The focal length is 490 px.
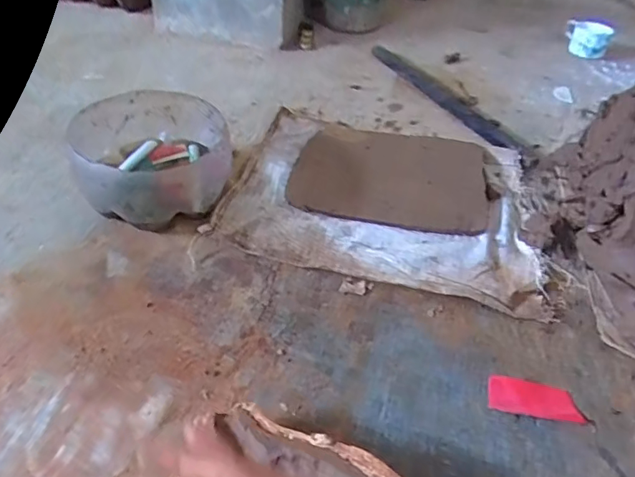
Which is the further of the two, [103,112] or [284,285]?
[103,112]

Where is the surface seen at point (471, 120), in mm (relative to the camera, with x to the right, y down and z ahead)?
(324, -249, 1031)

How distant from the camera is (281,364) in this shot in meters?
0.62

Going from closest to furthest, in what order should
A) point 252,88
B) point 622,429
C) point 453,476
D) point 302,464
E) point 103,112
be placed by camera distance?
point 302,464, point 453,476, point 622,429, point 103,112, point 252,88

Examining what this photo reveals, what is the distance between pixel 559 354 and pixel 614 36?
1.12 metres

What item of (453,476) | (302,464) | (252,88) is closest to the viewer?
(302,464)

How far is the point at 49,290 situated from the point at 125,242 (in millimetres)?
125

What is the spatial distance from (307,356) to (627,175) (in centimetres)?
59.3

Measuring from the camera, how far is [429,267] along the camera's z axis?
2.425 feet

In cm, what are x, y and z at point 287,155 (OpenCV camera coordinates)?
(-5.6, -15.6, 92.1)

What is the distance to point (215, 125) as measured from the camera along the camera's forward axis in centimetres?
84.6

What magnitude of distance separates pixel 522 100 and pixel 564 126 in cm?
14.8

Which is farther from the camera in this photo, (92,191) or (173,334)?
(92,191)

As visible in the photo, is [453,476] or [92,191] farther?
[92,191]

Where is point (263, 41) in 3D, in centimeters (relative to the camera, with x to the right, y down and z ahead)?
(-14.5, -53.0, 131.6)

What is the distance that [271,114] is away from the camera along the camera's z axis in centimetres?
102.8

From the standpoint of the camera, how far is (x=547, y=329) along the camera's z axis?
683 mm

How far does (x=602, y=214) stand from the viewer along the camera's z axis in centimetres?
76.5

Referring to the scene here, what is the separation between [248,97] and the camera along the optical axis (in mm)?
1097

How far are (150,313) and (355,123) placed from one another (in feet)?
2.05

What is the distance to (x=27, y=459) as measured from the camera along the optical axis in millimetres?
514

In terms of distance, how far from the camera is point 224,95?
1070 mm

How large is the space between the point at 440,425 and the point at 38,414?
0.46 m
